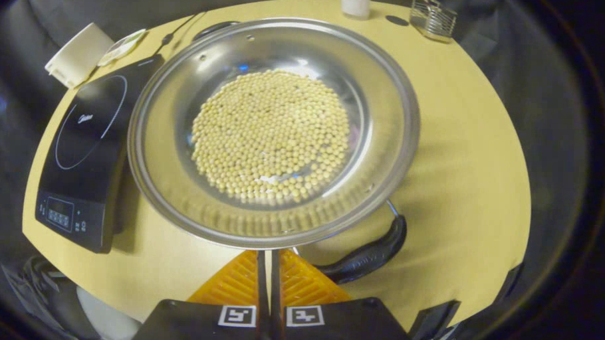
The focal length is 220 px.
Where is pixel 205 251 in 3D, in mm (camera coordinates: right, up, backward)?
(-105, -106, -206)

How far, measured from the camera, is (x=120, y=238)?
20.4cm

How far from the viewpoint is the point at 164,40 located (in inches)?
12.12

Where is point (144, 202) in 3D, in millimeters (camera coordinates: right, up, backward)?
(-206, -53, -224)

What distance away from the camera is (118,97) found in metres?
0.22

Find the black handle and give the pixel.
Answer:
[369,254]

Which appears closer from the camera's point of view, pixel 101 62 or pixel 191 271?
pixel 191 271

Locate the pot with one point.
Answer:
(272, 129)

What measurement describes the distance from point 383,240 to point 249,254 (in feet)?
0.44

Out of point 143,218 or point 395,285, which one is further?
point 143,218

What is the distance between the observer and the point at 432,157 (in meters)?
0.24

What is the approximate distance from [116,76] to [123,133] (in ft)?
0.59

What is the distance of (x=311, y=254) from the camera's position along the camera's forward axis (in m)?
0.20

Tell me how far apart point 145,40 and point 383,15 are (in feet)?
2.15

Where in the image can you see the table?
(459, 135)

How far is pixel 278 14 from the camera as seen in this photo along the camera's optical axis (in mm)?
372

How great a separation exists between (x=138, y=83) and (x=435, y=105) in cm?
45.2

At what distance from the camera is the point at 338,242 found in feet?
0.68

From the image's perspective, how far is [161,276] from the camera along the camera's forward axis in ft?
0.63
